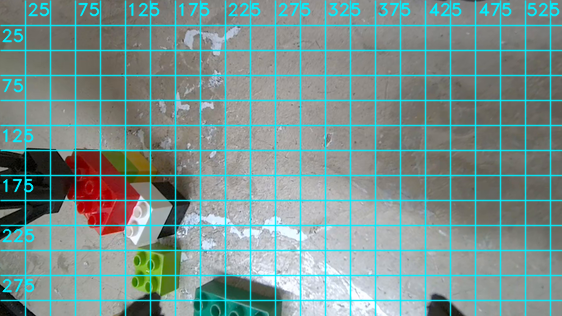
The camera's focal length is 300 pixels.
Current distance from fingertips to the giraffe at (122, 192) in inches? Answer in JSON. {"estimate_in": 6.9}
